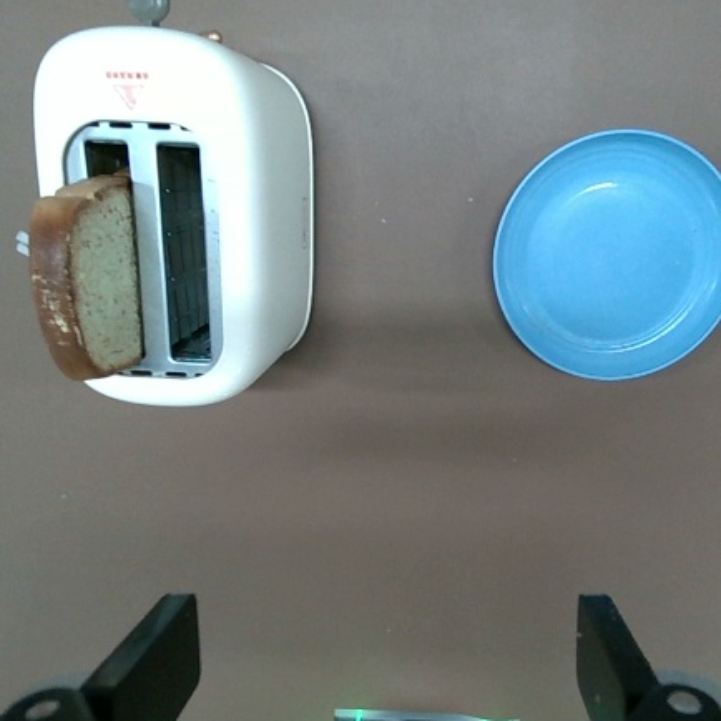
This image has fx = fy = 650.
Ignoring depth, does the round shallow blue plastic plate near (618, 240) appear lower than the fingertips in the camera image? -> No.
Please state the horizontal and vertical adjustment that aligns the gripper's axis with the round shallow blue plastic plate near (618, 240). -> Right by 16.3 centimeters / up by 13.1 centimeters.
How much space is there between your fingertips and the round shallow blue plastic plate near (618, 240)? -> About 42.7 centimeters.
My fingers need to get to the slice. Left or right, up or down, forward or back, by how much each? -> Left by 16.6 centimeters / up by 11.0 centimeters / forward by 17.1 centimeters.
